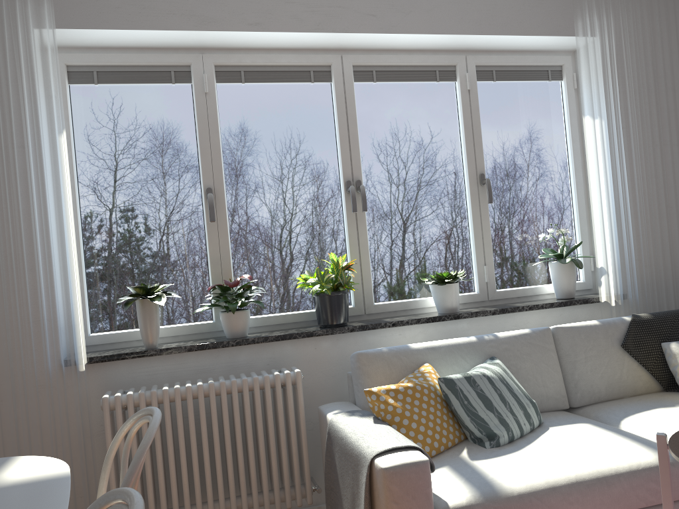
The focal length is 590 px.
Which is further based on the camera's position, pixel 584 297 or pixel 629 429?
pixel 584 297

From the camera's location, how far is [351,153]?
3.26 meters

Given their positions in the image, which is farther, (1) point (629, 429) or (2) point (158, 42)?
(2) point (158, 42)

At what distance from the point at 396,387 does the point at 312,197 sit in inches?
49.8

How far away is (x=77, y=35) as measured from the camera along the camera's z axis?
2.79 metres

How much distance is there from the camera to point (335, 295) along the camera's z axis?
9.78ft

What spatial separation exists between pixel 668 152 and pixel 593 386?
1538 mm

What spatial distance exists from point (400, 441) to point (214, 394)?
3.16 feet

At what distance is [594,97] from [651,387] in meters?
1.61

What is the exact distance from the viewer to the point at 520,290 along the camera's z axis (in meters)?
3.50

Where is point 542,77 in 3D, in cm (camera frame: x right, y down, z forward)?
(125, -115, 361)

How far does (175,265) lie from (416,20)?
1.82 metres

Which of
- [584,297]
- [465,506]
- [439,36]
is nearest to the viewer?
[465,506]

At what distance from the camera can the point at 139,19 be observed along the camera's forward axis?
9.16 ft

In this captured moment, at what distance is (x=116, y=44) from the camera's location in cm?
293

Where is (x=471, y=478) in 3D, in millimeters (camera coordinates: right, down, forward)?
(465, 753, 2068)

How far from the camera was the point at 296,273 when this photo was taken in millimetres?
3206

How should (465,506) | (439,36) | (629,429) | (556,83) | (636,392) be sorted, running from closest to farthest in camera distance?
(465,506)
(629,429)
(636,392)
(439,36)
(556,83)

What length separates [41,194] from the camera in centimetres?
259

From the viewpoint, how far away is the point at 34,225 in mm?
2592

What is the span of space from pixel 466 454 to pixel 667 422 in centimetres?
91

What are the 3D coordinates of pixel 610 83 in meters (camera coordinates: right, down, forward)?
(1.54, -1.03, 3.35)

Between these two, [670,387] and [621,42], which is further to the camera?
[621,42]
